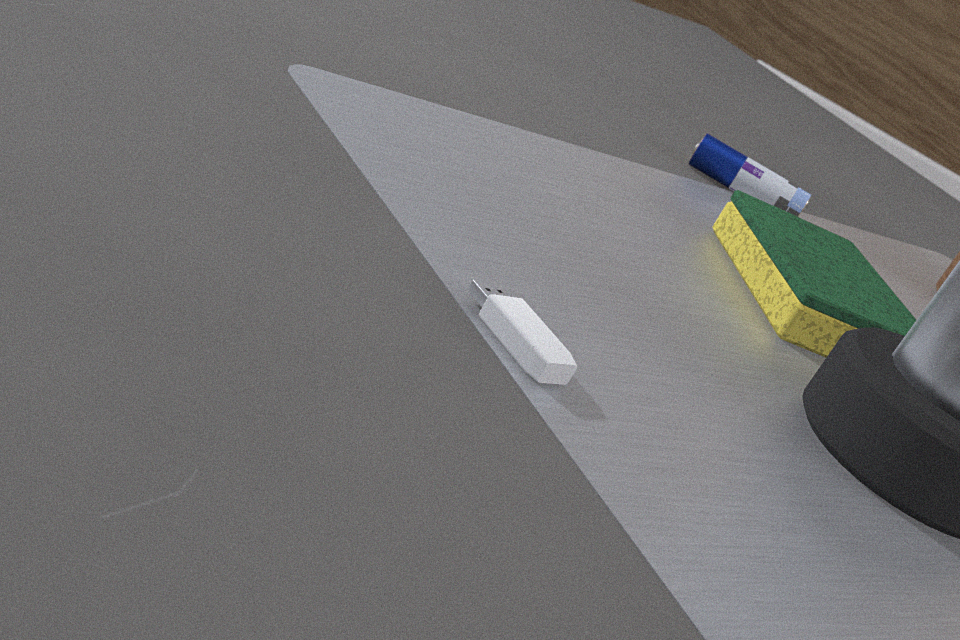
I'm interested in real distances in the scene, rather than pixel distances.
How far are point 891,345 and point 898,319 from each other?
0.085 meters

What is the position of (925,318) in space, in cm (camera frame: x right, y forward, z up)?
(16.4, 46.7, 0.1)

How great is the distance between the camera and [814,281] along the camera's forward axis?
56.0 centimetres

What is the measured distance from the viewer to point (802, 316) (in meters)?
0.545

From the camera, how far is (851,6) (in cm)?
383.8

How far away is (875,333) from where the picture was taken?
49.7 centimetres

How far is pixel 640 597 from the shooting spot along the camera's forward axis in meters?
0.325

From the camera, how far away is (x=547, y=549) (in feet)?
1.062

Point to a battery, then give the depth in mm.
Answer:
(746,175), 726 mm

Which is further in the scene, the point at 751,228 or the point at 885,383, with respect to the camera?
the point at 751,228

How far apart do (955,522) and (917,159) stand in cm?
145.0

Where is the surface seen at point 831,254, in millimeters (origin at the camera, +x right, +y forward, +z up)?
(171, 616, 32)

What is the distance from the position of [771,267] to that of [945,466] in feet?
0.522

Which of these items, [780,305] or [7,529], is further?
[780,305]

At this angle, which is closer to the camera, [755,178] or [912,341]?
[912,341]

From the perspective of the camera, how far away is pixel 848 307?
550 millimetres

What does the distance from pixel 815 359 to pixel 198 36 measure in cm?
29.8

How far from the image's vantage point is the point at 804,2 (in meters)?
4.010
